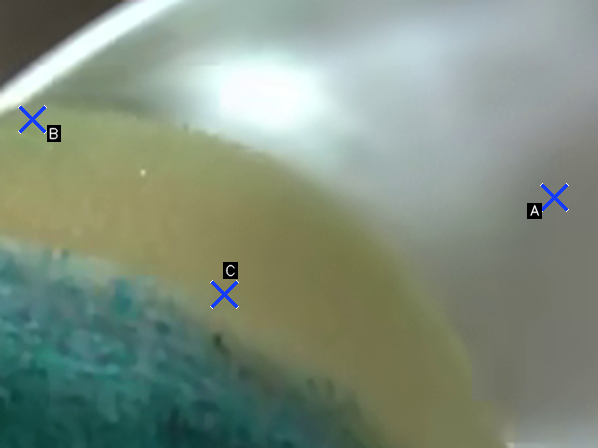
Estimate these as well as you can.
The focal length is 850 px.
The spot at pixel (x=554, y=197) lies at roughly 4.5 inches from the camera.
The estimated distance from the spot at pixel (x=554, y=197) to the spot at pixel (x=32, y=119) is 2.6 inches.
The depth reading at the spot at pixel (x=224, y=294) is 2.7 inches.
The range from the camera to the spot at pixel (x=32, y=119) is 3.2 inches.
